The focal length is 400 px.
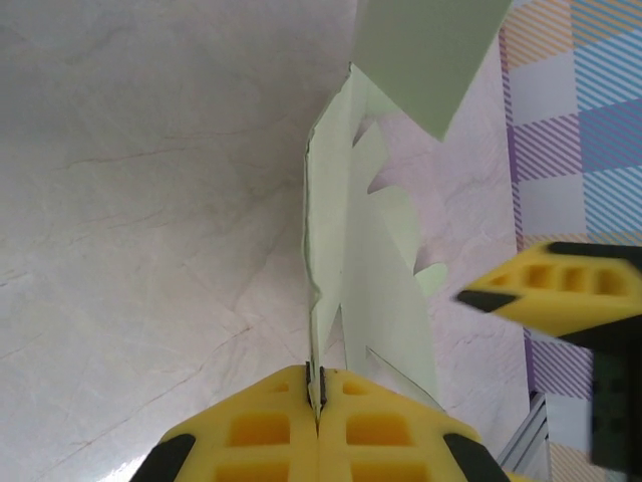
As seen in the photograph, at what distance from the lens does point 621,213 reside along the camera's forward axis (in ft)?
1.776

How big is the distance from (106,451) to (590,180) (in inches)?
25.55

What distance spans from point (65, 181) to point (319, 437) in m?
0.168

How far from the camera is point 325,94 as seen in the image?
0.295 metres

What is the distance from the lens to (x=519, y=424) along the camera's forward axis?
0.566m

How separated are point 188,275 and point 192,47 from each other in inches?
5.00

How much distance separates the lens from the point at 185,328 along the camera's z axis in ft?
0.694

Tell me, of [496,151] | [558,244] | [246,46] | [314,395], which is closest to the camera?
[314,395]

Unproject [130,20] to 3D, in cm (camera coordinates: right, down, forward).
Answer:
(-9.2, -11.1, 19.6)

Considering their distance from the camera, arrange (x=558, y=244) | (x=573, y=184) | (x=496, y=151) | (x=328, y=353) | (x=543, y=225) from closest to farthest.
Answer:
(x=558, y=244), (x=328, y=353), (x=496, y=151), (x=573, y=184), (x=543, y=225)

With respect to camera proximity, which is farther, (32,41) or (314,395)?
(32,41)

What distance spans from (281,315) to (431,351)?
0.203 metres

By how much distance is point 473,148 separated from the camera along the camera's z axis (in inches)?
18.97

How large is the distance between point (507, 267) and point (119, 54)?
205 mm

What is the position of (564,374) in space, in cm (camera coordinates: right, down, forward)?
(39.9, 21.1, 62.5)

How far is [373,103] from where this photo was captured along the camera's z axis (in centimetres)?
32.6

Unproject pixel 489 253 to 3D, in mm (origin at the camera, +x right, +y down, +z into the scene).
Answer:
(222, 14, 503)

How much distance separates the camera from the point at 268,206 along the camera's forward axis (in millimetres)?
254

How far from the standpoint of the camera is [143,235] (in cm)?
19.8

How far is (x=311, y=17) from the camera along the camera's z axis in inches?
11.29

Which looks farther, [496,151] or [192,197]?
[496,151]

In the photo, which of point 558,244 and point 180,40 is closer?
point 558,244
